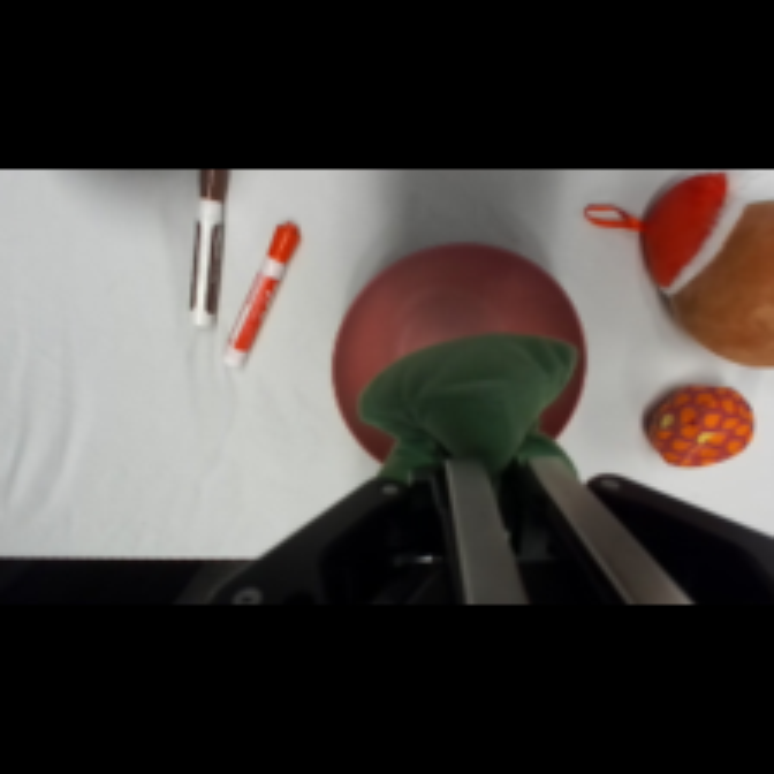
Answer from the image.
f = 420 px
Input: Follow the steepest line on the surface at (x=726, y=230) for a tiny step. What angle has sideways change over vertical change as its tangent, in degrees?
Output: About 48°
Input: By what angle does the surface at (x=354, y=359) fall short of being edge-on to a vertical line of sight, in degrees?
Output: About 31°
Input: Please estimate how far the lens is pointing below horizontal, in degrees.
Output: About 72°
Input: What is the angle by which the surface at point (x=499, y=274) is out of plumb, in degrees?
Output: About 27°
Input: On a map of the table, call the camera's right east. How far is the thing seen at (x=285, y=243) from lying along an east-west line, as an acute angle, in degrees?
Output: About 61°
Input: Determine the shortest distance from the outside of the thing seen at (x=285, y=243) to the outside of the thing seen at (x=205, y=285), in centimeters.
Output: About 1.5 cm
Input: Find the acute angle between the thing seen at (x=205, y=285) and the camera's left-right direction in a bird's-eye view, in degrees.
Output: About 78°
